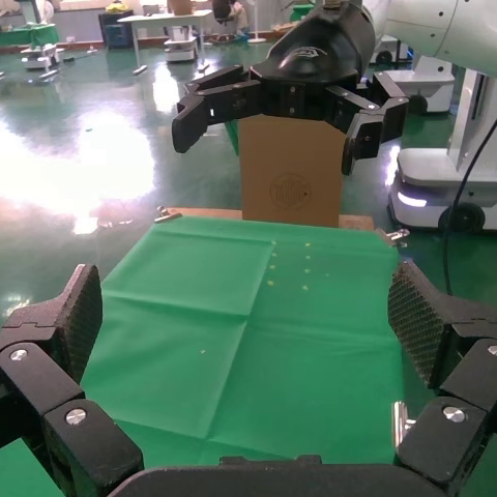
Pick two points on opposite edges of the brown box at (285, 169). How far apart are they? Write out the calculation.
Physical span: about 35.6 cm
Edge pixels: (241, 166), (341, 174)
Span in pixels = sqrt((341 - 241)^2 + (174 - 166)^2) = 100 px
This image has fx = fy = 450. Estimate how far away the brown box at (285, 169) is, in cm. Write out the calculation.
Distance from the camera = focal length * physical span / span in pixels = 450 * 35.6 / 100 = 160.2 cm
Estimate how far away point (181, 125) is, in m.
0.29
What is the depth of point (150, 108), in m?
4.21
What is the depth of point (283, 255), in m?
1.01
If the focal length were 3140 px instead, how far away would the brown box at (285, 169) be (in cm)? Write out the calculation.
Distance from the camera = focal length * physical span / span in pixels = 3140 * 35.6 / 100 = 1117.8 cm
